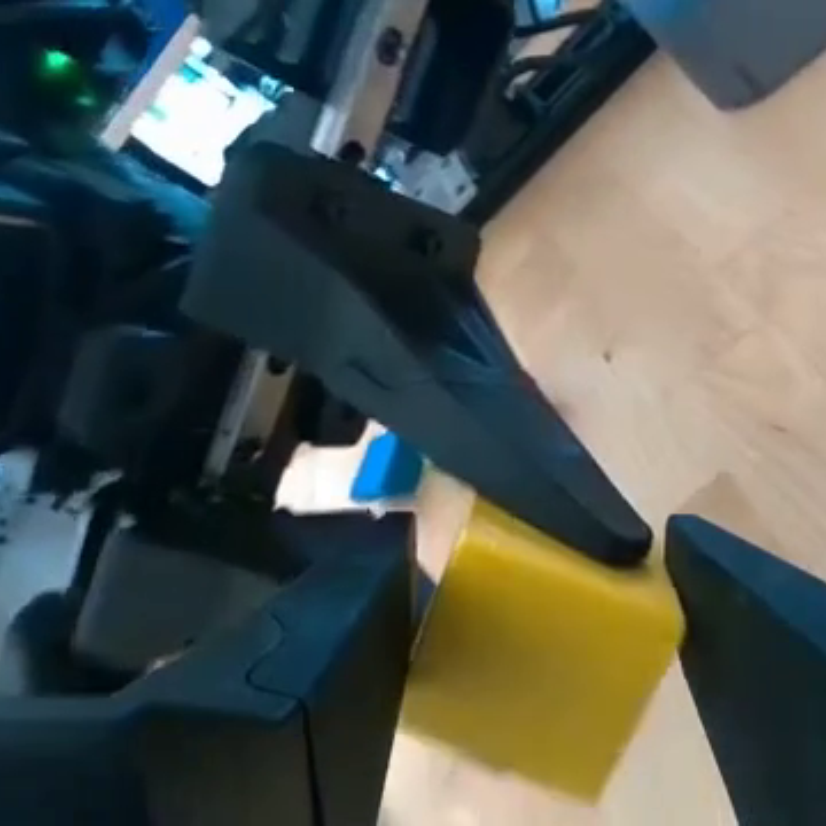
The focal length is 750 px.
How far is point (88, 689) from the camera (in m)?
0.144
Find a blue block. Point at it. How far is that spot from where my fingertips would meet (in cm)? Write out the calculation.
Where the fingertips would meet: at (552, 550), depth ~ 11.0 cm
Blue block: at (388, 478), depth ~ 38.8 cm
Ahead = object depth - fingertip depth = 38.8 - 11.0 = 27.8 cm
Right of the fingertips ~ -5.9 cm
Down from the fingertips ~ 1.1 cm
Straight-line distance = sqrt(ahead**2 + right**2 + down**2) = sqrt(27.8**2 + (-5.9)**2 + 1.1**2) = 28.4 cm
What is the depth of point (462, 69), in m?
0.155
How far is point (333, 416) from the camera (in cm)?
17.4
